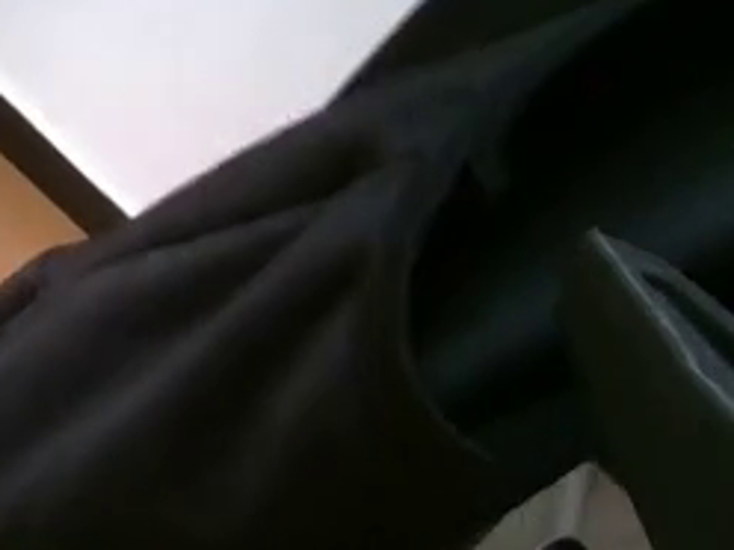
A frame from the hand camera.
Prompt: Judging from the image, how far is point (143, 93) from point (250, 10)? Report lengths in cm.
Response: 21

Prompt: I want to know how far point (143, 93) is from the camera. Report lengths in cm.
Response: 137

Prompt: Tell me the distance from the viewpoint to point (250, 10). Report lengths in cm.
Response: 127

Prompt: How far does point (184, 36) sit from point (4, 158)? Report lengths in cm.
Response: 38

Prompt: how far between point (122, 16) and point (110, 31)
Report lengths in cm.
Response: 3

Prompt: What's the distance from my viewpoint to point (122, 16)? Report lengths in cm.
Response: 131

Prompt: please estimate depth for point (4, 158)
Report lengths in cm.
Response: 146

